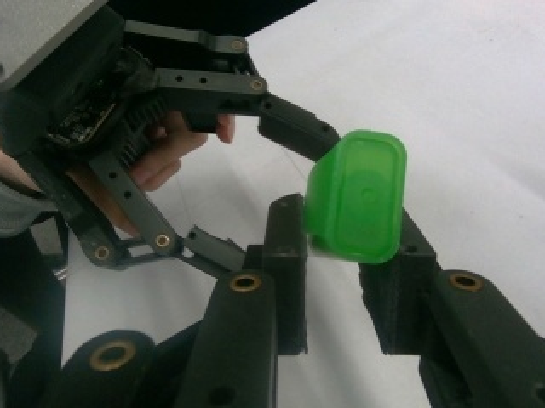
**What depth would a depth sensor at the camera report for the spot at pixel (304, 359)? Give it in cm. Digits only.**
19.3

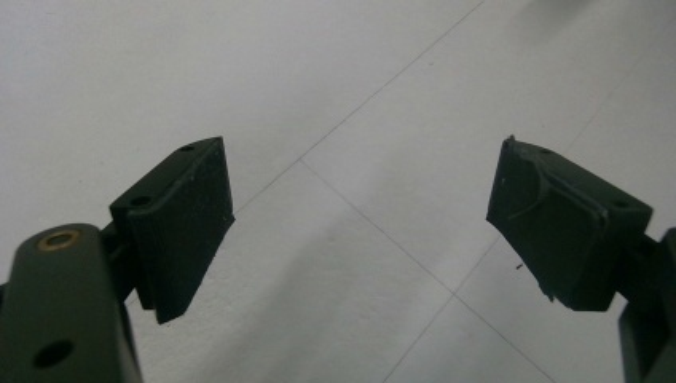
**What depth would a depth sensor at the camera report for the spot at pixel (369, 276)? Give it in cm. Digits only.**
14.4

